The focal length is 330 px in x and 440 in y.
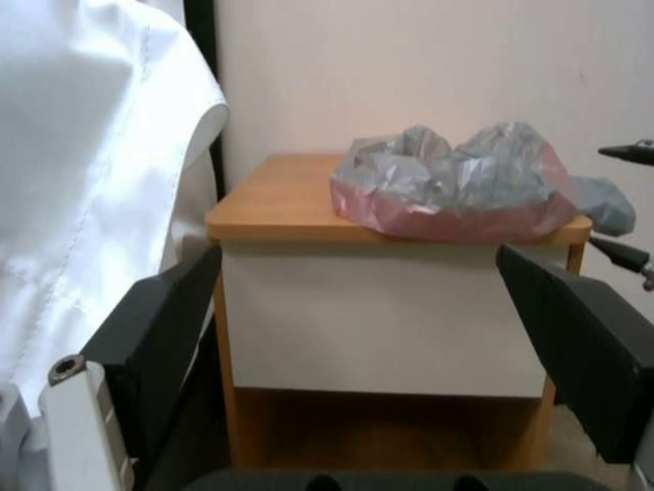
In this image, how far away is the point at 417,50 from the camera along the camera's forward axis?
58.6cm

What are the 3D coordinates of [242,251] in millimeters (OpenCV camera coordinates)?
(-91, 5, 351)

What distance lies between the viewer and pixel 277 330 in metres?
0.37

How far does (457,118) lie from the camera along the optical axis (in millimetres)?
610

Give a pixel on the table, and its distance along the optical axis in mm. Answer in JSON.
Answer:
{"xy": [287, 204], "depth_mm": 378}

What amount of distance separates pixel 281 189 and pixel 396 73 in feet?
1.00

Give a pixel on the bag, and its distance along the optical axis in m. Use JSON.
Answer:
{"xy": [456, 184], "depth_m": 0.280}

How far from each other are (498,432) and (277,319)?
0.36 metres

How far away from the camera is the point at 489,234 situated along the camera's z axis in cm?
29.7

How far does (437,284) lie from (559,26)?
0.47 m

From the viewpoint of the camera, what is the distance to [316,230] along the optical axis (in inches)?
12.68

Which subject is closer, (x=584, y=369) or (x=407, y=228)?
(x=584, y=369)

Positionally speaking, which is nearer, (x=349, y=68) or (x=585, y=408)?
(x=585, y=408)

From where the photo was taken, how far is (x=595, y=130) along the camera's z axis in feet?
1.97

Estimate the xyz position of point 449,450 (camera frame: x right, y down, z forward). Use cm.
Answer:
(21.3, 27.2, 58.2)

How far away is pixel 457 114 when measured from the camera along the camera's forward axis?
1.998 feet

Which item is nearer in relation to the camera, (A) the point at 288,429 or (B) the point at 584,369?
(B) the point at 584,369

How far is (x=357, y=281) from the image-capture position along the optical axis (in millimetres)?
352

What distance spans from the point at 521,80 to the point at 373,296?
0.46 meters
